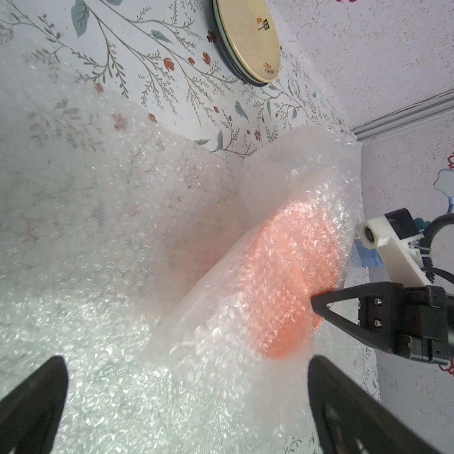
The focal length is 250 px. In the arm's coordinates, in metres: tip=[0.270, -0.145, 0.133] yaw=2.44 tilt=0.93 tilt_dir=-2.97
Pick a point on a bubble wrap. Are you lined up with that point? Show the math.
Bubble wrap: pixel (265, 328)
Where the gripper would land if lowered vertically: (84, 325)
Gap right in the picture ≈ 0.142 m
Gap up in the picture ≈ -0.011 m
Picture right, in the arm's axes = (cos(yaw), sin(yaw)) = (cos(2.44), sin(2.44)) = (-0.764, 0.645)
Picture up, in the arm's axes = (-sin(yaw), cos(yaw)) = (-0.645, -0.764)
Move = gap right × picture right + gap up × picture up = 0.142 × (-0.764, 0.645) + (-0.011) × (-0.645, -0.764) = (-0.101, 0.100) m
Goal = tip + move = (0.270, -0.145) + (-0.101, 0.100) = (0.169, -0.045) m
Distance to move = √((-0.101)² + 0.100²) = 0.142 m
Lined up (within 0.02 m)? 0.142 ≥ 0.02, so no
